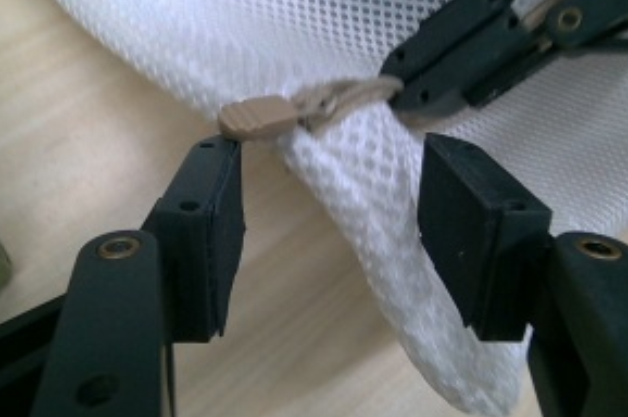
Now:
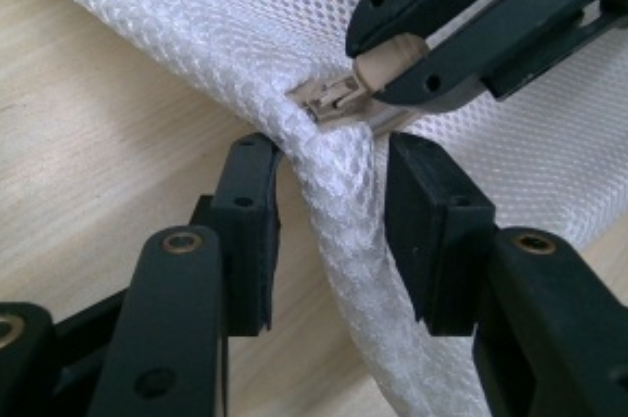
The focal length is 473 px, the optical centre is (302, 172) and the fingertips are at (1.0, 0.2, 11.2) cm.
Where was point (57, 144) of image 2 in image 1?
[106, 171]
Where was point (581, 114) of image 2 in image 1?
[587, 132]
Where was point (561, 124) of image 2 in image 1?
[569, 141]
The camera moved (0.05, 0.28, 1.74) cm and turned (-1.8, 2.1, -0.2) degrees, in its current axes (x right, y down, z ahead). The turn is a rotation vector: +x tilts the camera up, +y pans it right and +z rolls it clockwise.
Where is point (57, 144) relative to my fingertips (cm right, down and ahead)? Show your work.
Same point in image 1: (106, 171)
Lens distortion: small
Corrected for the turn = (106, 171) rotated by (1.8, -2.1, 0.2) degrees = (85, 155)
Shift in x = 85 - 57 = 28 px
Pixels from centre = 85 - 302 = -217 px
Depth = (focal length × move right - pixels from centre × move ahead) / shift = (473 × 0.05 - (-217) × 1.74) / 28 = (23.65 - (-377.58)) / 28 = 401.23 / 28 = 14.3 cm
Right of the camera = (x - centre x) × depth / focal length = (57 - 302) × 14.3 / 473 = -7.4 cm
Down from the camera = (y - centre y) × depth / focal length = (144 - 172) × 14.3 / 473 = -0.8 cm
From the fingertips = (right, down, depth) - fingertips = (-7.4, -0.8, 14.3) - (1.0, 0.2, 11.2) = (-8.4, -1.0, 3.1) cm
Between the fingers? no
